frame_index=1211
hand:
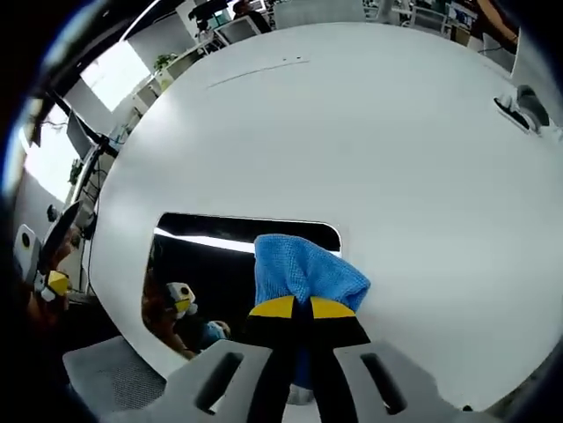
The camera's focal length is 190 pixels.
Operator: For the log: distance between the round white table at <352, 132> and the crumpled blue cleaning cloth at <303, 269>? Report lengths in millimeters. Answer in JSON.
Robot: {"estimate_mm": 156}
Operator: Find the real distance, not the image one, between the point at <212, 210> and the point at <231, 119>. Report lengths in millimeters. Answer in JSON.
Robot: {"estimate_mm": 161}
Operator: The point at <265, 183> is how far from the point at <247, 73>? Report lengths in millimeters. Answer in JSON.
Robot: {"estimate_mm": 353}
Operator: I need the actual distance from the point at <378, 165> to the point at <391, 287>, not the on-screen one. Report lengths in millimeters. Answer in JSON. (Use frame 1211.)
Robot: {"estimate_mm": 111}
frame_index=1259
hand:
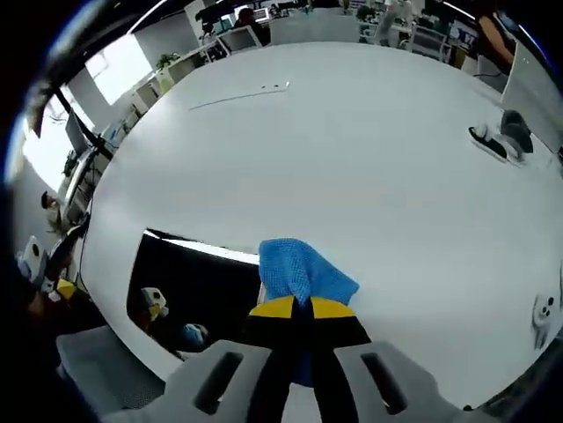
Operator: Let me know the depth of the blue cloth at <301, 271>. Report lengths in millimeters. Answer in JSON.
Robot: {"estimate_mm": 110}
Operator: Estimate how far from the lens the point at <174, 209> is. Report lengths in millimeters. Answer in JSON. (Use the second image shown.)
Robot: {"estimate_mm": 249}
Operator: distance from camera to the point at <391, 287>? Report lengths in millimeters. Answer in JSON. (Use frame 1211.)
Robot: {"estimate_mm": 118}
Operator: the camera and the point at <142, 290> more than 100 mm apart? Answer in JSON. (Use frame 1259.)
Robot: {"estimate": true}
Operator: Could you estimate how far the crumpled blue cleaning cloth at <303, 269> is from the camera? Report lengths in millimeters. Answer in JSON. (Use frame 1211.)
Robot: {"estimate_mm": 111}
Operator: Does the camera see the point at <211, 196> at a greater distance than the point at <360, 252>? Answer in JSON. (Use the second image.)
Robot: {"estimate": true}
